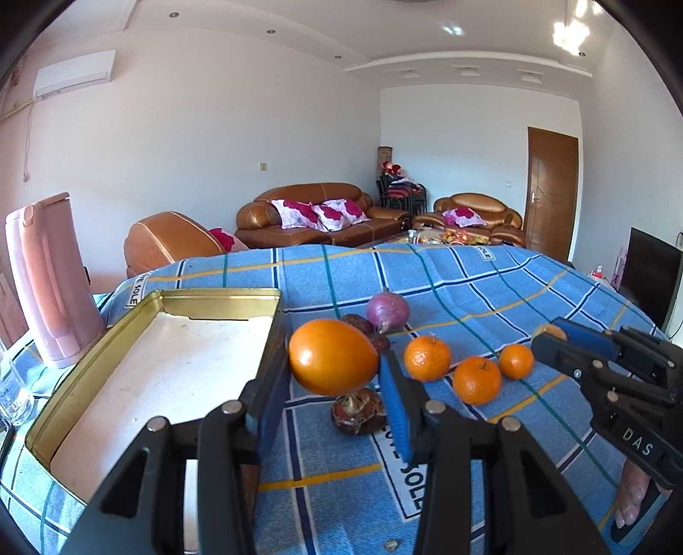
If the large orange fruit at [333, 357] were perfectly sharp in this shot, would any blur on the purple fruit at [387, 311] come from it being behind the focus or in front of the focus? behind the focus
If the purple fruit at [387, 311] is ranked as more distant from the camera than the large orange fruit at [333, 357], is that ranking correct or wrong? correct
